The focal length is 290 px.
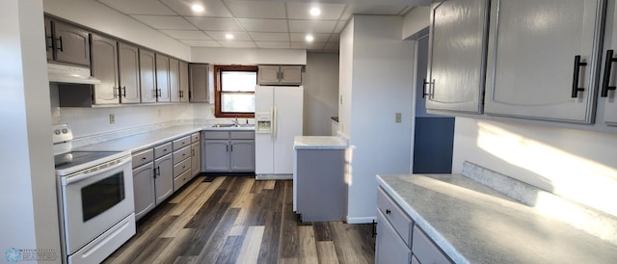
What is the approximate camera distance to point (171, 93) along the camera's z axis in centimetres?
447

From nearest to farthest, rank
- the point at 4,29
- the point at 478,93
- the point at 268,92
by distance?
1. the point at 478,93
2. the point at 4,29
3. the point at 268,92

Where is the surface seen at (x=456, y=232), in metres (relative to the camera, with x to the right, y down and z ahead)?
(0.58, 0.40, 1.15)

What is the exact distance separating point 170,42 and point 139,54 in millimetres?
762

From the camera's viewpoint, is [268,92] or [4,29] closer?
[4,29]

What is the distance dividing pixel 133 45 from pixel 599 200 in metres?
4.21

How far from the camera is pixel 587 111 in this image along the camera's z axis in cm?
91

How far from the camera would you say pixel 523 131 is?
1.54 metres

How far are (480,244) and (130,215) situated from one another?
115 inches

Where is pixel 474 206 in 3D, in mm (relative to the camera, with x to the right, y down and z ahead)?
(807, 362, 1423)

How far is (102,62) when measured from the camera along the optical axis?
2939 millimetres

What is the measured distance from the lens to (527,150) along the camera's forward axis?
1506 mm

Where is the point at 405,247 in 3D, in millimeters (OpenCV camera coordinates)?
(485, 577, 1469)

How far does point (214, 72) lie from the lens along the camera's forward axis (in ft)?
18.0

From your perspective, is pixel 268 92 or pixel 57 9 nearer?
pixel 57 9

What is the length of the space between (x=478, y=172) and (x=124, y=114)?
4.04m

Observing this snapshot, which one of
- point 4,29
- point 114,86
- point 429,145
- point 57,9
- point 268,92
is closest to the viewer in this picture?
point 4,29

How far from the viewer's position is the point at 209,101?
526cm

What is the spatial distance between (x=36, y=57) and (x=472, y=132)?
111 inches

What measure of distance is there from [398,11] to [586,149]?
208cm

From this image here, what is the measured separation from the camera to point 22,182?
1.79m

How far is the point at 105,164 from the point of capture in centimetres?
239

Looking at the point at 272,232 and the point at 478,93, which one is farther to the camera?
the point at 272,232
